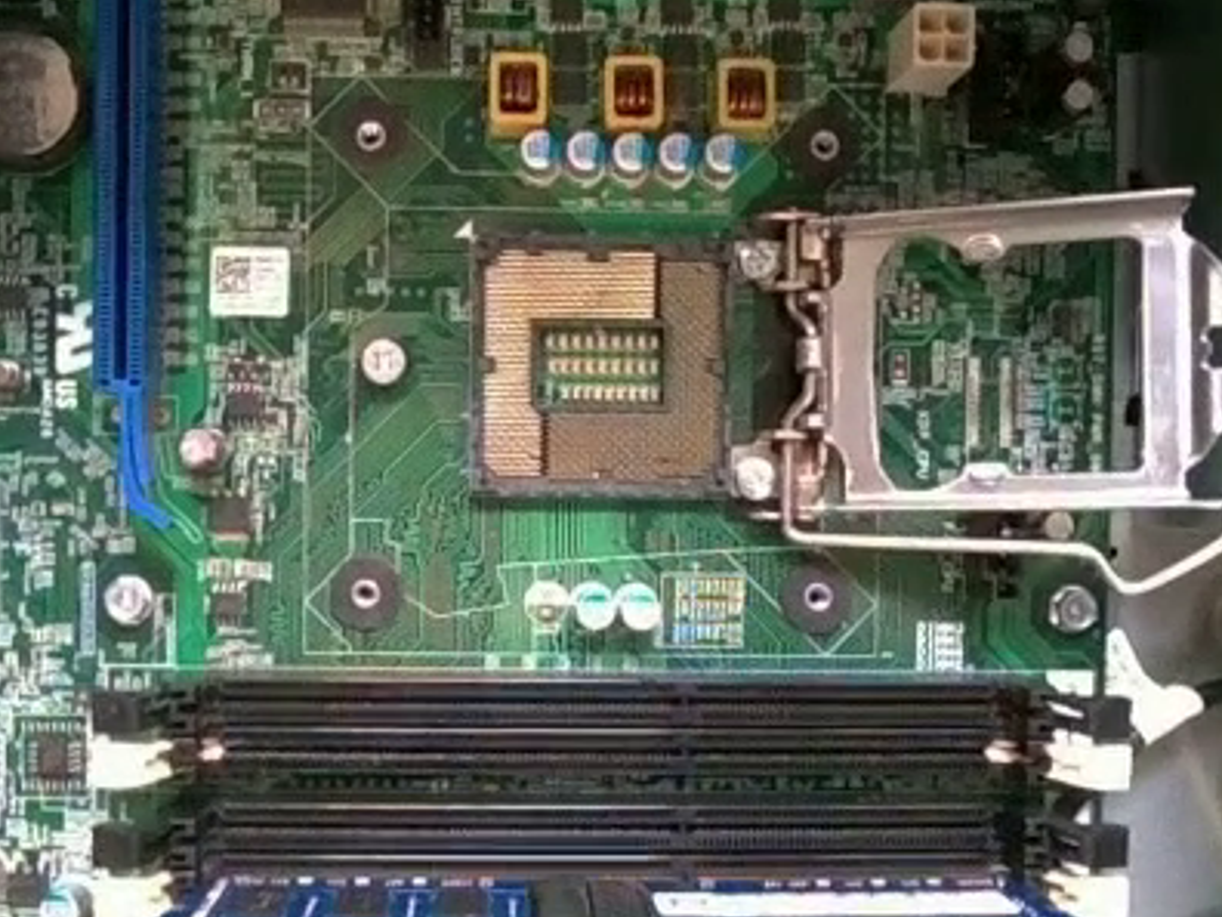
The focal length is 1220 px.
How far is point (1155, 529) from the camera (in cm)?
21.5
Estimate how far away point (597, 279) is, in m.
0.201
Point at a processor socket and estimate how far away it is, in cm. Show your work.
Position in the image: (594, 362)
Endpoints: (600, 248), (600, 492)
Apparent span = 492 − 248 = 244 px
True span ≈ 4.0 cm
Depth = focal length × true span ÷ apparent span = 1220 × 4.0 ÷ 244 = 20.0 cm
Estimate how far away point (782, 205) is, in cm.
20.3
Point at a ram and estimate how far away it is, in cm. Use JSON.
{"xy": [365, 909], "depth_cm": 18.8}
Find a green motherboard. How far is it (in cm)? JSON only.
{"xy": [347, 495], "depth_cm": 20.3}
